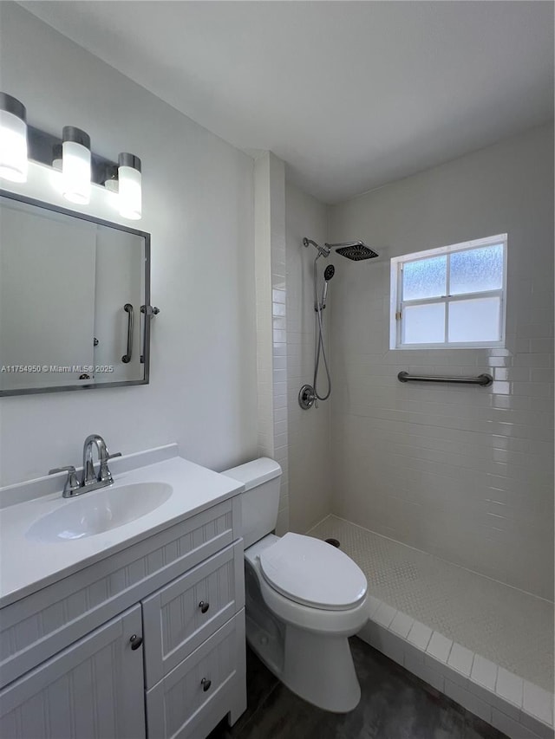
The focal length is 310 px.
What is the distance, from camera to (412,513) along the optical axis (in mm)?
2076

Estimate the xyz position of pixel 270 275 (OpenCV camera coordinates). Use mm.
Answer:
(-38, -553, 1790)

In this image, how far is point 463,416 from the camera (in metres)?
1.85

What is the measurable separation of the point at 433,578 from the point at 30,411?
2.21 metres

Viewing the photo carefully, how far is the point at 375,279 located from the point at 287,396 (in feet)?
3.43

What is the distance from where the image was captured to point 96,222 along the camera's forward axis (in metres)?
1.17

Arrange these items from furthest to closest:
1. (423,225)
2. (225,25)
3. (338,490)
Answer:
(338,490)
(423,225)
(225,25)

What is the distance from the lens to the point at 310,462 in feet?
7.43

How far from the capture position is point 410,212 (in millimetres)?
1993

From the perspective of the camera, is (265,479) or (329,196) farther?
(329,196)

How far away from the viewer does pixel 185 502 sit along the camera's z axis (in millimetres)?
1009

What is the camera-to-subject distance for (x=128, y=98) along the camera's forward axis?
1.27 meters

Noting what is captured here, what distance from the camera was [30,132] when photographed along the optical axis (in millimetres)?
1020

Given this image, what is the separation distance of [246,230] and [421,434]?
5.53 ft

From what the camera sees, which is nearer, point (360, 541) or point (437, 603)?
point (437, 603)

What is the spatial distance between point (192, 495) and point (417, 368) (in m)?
1.60

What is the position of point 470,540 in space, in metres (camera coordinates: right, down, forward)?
(1.17, 1.03, 1.85)

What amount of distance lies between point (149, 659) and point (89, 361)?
972 mm

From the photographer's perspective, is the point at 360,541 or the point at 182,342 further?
the point at 360,541

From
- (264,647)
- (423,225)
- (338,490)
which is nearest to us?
(264,647)

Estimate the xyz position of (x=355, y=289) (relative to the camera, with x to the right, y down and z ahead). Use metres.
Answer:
(0.58, -0.59, 2.28)

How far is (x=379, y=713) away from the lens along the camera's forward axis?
1.21 m

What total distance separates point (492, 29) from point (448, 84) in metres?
0.23
